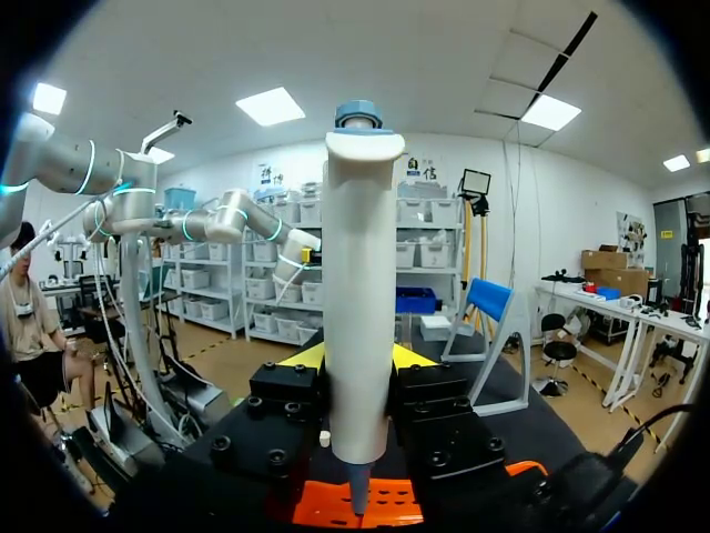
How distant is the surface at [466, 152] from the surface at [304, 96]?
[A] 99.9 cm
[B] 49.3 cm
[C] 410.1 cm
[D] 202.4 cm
[D] 202.4 cm
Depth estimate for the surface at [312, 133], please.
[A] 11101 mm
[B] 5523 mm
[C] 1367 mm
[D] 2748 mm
[D] 2748 mm
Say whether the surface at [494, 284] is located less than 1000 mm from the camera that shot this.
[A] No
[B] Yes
[B] Yes
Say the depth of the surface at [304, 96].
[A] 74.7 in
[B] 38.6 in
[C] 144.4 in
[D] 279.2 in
[A] 74.7 in
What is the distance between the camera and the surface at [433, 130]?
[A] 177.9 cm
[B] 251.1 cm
[B] 251.1 cm
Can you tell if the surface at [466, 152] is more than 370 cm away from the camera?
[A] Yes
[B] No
[B] No
